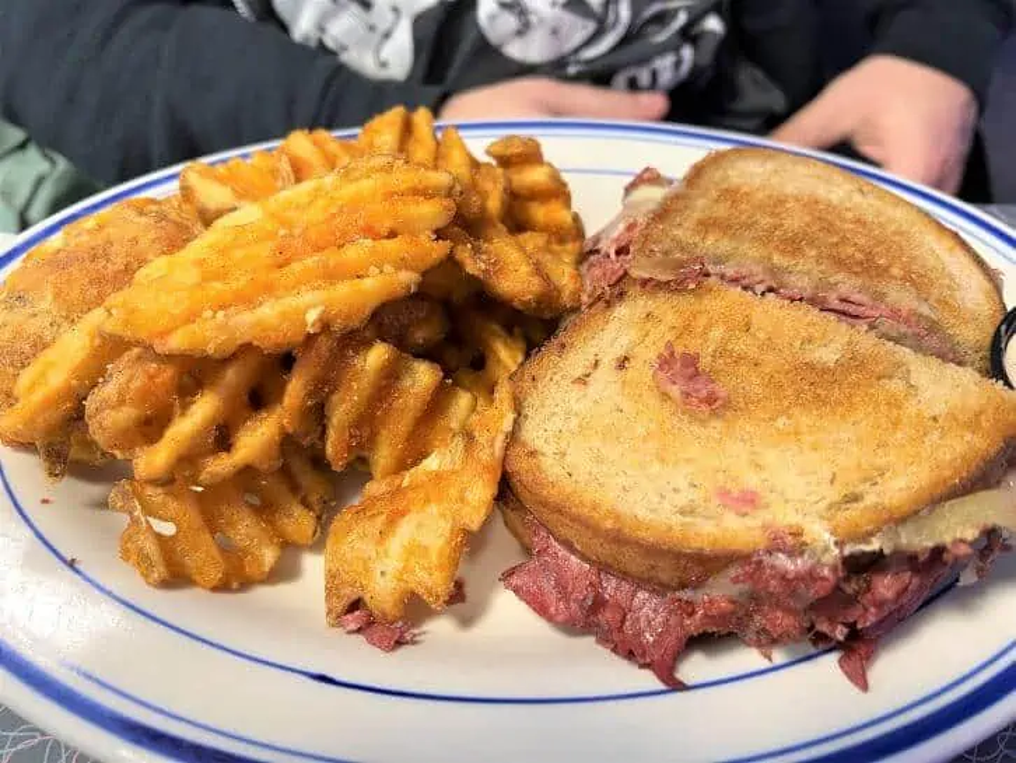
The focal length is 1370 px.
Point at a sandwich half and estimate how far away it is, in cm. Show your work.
Position in the image: (808, 249)
Endpoints: (631, 203), (1001, 300)
Apparent size = √((1001 − 631)² + (300 − 203)²) = 383 px
Actual size ≈ 10.8 cm
Depth = focal length × actual size ÷ apparent size = 1370 × 10.8 ÷ 383 = 38.6 cm
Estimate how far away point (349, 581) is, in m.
0.32
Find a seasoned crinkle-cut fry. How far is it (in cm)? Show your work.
Position in the image: (293, 263)
Endpoints: (111, 333), (452, 199)
Apparent size = √((452 − 111)² + (333 − 199)²) = 366 px
Actual size ≈ 8.5 cm
Depth = focal length × actual size ÷ apparent size = 1370 × 8.5 ÷ 366 = 31.8 cm
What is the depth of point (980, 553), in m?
0.31
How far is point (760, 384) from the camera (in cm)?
34.2
